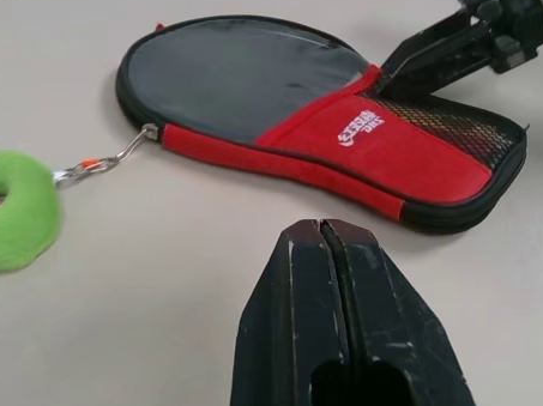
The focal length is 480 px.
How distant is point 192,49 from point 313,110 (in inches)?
4.47

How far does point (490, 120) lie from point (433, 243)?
11.1 cm

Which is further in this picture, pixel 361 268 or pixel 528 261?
pixel 528 261

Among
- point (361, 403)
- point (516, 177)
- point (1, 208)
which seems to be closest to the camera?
point (361, 403)

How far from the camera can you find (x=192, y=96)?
291 mm

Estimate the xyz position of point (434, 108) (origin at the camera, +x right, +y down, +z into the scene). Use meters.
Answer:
(0.101, -0.059, 0.294)

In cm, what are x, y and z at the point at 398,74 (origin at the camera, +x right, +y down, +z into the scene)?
(8.0, -8.1, 29.6)

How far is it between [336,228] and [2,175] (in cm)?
18.1

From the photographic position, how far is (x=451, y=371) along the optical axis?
6.0 cm

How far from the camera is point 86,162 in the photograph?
247mm

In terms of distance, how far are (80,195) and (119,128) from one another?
0.06m

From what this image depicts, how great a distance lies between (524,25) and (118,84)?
0.24 m

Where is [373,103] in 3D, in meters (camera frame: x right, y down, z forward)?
(0.063, -0.061, 0.292)

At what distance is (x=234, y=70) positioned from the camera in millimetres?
323

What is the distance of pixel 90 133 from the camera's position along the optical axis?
271 mm

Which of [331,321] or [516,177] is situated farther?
[516,177]

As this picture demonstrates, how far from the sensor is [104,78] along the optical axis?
0.32m

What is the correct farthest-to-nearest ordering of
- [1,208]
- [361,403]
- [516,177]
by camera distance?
[516,177] > [1,208] > [361,403]

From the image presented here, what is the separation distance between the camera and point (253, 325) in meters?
0.07

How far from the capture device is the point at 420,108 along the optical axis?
0.29 m

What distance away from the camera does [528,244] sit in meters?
0.22

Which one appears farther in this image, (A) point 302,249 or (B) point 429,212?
(B) point 429,212

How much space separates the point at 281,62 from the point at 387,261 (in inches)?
11.19
